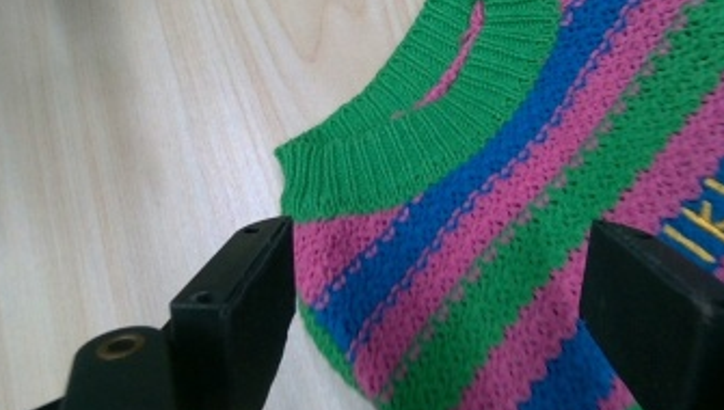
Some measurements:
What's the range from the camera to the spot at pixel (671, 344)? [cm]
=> 6.6 centimeters
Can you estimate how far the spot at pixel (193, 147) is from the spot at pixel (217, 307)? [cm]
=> 11.4 centimeters
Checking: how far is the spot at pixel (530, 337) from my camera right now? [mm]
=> 119 millimeters
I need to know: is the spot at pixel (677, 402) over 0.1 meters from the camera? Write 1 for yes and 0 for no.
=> 0
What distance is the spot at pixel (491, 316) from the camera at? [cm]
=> 12.2 centimeters
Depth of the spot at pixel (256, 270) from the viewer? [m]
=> 0.077 meters
